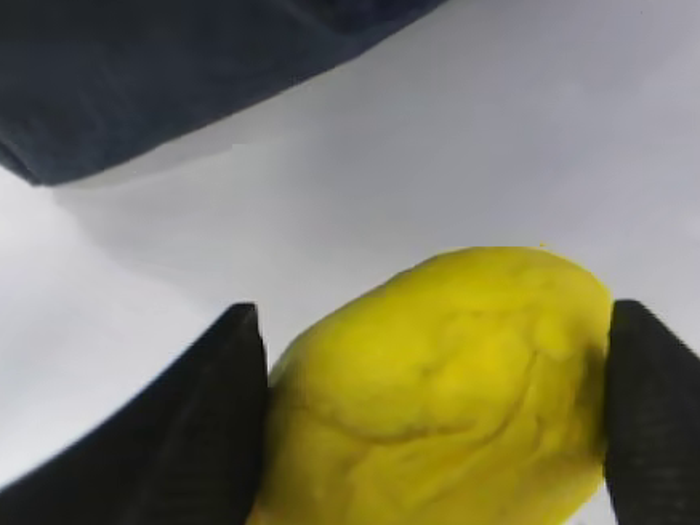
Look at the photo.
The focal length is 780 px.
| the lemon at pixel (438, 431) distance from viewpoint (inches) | 4.2 |
